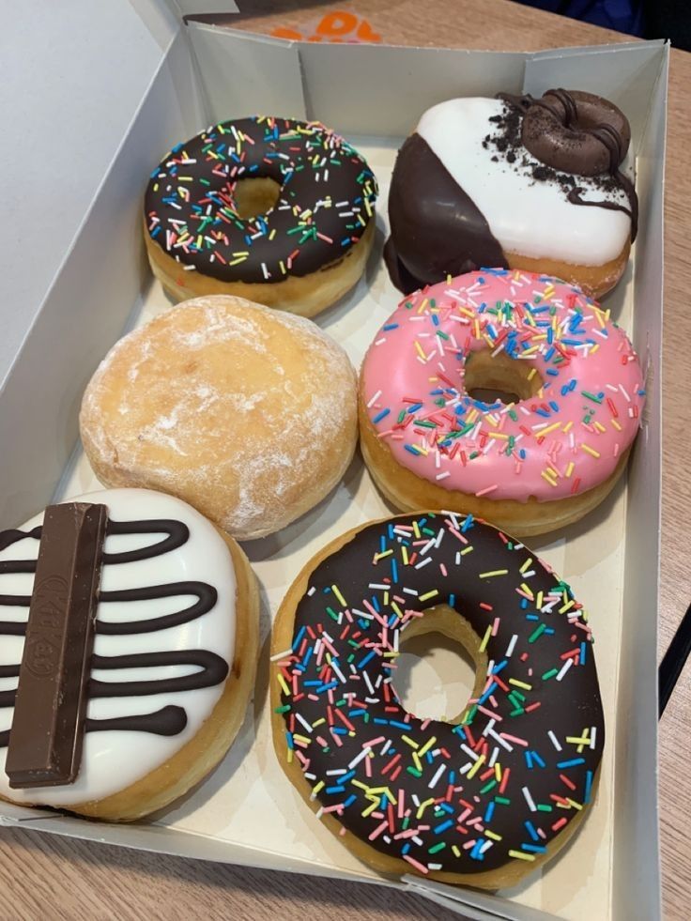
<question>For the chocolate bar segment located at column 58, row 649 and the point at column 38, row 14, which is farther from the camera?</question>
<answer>the point at column 38, row 14</answer>
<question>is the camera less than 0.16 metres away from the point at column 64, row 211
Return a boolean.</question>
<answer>false</answer>
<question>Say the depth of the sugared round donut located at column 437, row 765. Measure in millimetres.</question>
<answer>305 millimetres</answer>
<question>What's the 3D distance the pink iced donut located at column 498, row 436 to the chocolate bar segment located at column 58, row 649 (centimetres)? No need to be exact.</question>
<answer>13 centimetres</answer>
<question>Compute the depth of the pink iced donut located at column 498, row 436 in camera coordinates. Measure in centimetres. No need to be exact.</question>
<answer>34 centimetres</answer>
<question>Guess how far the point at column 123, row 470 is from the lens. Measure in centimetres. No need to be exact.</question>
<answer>35 centimetres</answer>
